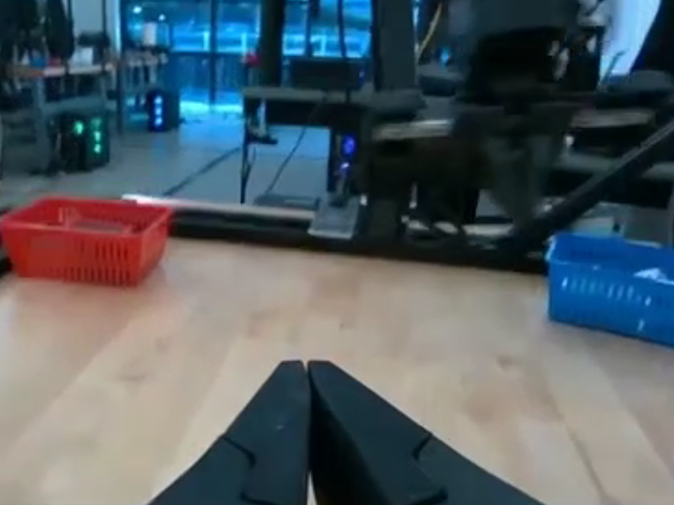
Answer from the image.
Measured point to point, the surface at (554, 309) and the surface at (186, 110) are 4100 millimeters apart.
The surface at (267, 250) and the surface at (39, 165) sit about 3732 millimeters from each other.
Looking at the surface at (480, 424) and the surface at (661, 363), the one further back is the surface at (661, 363).
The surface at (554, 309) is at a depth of 568 millimeters.
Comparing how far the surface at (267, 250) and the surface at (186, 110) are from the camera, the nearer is the surface at (267, 250).
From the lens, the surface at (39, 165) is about 3830 millimeters away.
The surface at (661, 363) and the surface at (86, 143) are 4017 millimeters apart.
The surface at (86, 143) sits 3914 millimeters from the camera.
